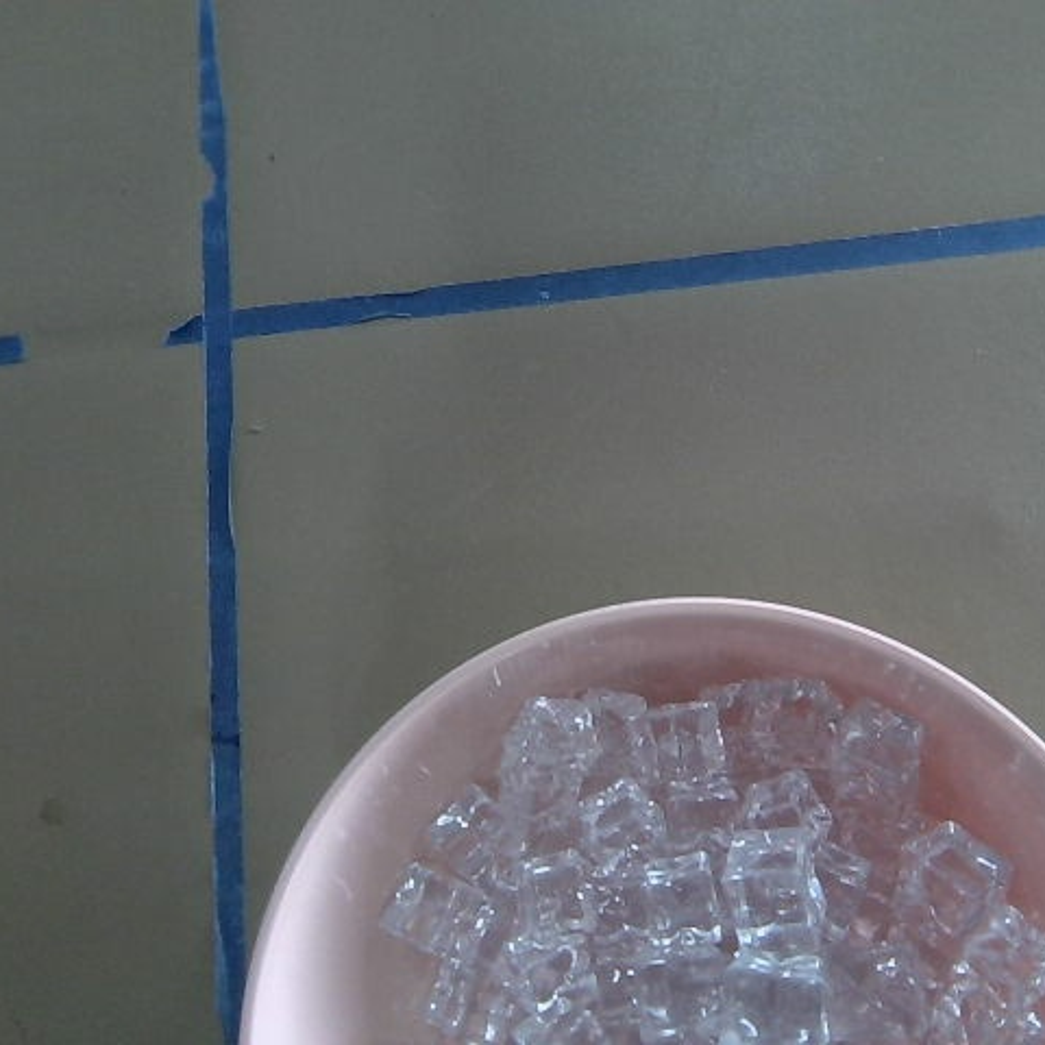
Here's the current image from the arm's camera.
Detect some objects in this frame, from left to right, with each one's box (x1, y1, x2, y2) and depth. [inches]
1. clear plastic ice cube: [379, 862, 488, 956]; 10.7 in
2. clear plastic ice cube: [429, 784, 525, 884]; 10.9 in
3. clear plastic ice cube: [505, 934, 597, 1021]; 10.6 in
4. clear plastic ice cube: [518, 851, 597, 938]; 10.7 in
5. clear plastic ice cube: [581, 779, 664, 862]; 10.6 in
6. clear plastic ice cube: [581, 690, 660, 790]; 10.7 in
7. clear plastic ice cube: [636, 945, 729, 1045]; 10.2 in
8. clear plastic ice cube: [644, 851, 721, 945]; 10.3 in
9. clear plastic ice cube: [649, 701, 725, 782]; 10.6 in
10. clear plastic ice cube: [662, 777, 740, 851]; 10.6 in
11. clear plastic ice cube: [708, 679, 840, 779]; 10.6 in
12. clear plastic ice cube: [721, 949, 829, 1045]; 10.1 in
13. clear plastic ice cube: [721, 829, 825, 949]; 10.2 in
14. clear plastic ice cube: [738, 769, 832, 845]; 10.5 in
15. clear plastic ice cube: [812, 840, 871, 934]; 10.6 in
16. clear plastic ice cube: [832, 699, 923, 821]; 10.3 in
17. clear plastic ice cube: [893, 821, 1012, 960]; 10.5 in

